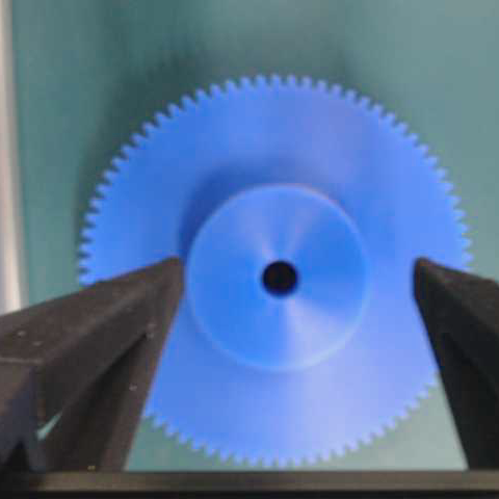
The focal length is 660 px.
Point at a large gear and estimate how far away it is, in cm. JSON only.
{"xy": [279, 277], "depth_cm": 17.6}
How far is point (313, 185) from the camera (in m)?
0.176
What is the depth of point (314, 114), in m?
0.176
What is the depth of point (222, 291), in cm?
16.6
